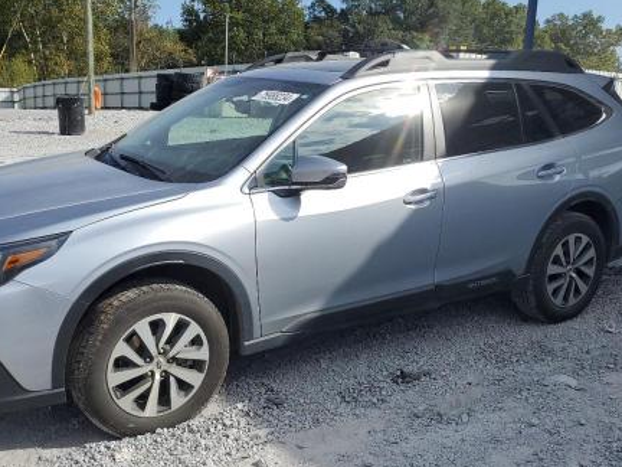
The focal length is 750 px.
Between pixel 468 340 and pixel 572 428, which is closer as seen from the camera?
pixel 572 428

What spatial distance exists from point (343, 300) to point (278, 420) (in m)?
0.72

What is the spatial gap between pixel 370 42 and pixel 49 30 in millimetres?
55179

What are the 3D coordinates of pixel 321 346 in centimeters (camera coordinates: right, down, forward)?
(7, 70, 467)

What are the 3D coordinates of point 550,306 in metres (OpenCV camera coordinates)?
(1.57, 0.48, 5.03)

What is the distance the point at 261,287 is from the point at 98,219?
2.86 ft

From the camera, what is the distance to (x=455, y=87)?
4.52 meters

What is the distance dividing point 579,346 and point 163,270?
9.09ft

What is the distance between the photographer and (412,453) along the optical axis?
3485mm

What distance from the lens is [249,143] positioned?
3.92 meters

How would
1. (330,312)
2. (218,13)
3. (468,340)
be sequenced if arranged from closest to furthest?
1. (330,312)
2. (468,340)
3. (218,13)

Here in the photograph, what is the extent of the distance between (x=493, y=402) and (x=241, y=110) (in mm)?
2160

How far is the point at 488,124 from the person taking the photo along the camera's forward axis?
465 centimetres

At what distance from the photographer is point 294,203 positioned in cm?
376

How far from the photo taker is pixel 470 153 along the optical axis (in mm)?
4500

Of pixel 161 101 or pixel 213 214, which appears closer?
pixel 213 214

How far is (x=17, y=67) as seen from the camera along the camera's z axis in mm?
49836

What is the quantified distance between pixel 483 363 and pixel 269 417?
4.69ft

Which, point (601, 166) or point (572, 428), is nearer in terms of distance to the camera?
point (572, 428)

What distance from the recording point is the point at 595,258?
519 cm

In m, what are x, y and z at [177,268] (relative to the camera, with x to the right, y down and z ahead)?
(-0.63, 0.17, 3.51)

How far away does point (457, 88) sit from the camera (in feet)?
14.9

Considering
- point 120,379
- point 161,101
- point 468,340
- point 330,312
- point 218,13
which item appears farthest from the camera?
point 218,13
